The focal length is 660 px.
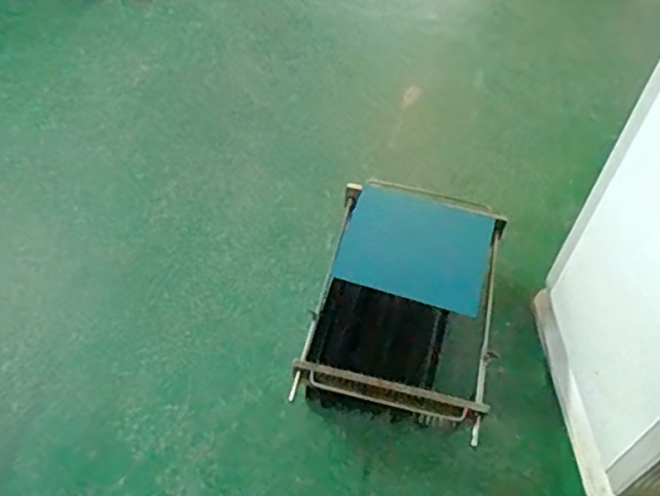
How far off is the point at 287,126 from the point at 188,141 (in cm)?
34.2

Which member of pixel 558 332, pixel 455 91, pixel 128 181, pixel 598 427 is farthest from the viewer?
pixel 455 91

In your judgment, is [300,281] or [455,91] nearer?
[300,281]

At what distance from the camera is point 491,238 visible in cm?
168.0

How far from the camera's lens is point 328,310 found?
1.562 metres

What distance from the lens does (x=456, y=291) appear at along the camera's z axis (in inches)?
65.30

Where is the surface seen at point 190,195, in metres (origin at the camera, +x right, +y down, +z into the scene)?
(-0.410, -0.153, 1.955)

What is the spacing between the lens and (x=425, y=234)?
1722 mm

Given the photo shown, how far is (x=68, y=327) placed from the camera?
5.710 ft

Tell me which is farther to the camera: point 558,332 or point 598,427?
point 558,332

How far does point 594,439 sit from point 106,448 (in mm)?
1145

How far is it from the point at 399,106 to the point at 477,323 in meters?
1.001

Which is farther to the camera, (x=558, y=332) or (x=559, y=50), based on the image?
(x=559, y=50)

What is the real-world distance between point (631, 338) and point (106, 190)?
1501mm

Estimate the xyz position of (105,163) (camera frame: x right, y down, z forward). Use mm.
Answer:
(-705, -264, 2081)

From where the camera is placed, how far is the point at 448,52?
2.583m

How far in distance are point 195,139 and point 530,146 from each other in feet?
3.656

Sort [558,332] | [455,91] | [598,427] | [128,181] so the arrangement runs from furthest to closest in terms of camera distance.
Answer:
[455,91] > [128,181] > [558,332] > [598,427]

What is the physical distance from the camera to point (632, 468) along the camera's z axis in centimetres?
138.2

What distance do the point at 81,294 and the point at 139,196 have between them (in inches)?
13.59

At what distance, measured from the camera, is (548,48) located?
8.577ft

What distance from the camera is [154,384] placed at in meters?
1.681

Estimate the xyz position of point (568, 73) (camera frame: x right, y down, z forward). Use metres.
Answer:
(0.895, -0.654, 2.494)
